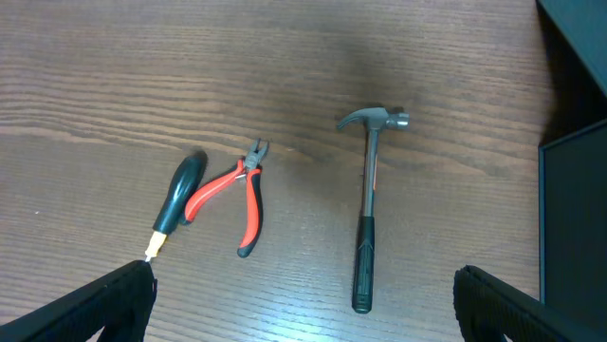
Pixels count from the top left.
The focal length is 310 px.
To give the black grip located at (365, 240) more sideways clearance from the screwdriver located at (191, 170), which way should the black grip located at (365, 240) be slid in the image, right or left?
right

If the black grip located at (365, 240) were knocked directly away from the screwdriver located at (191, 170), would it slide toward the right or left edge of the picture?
right

